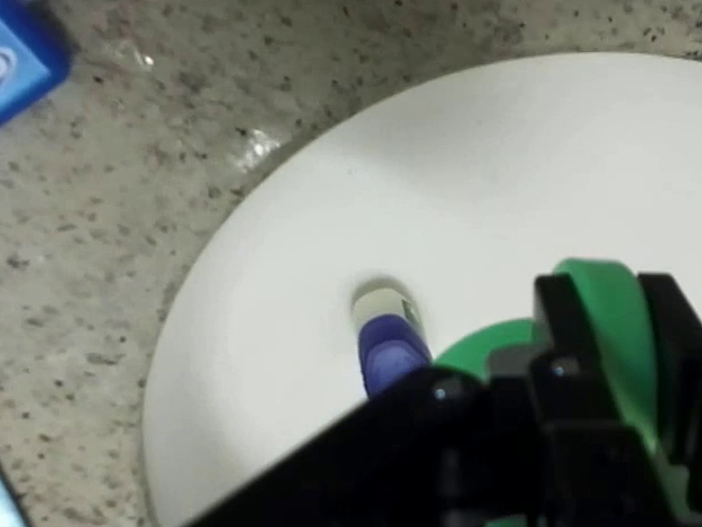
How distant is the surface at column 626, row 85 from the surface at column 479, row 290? Approx. 8.9 centimeters
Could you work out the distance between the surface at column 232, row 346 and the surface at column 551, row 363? Approx. 18.0 centimeters
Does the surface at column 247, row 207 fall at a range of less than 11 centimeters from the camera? No
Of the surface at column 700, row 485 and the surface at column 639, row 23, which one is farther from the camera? The surface at column 639, row 23
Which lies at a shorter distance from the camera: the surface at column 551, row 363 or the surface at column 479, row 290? The surface at column 551, row 363
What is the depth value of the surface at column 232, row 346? Approx. 29.1 centimeters
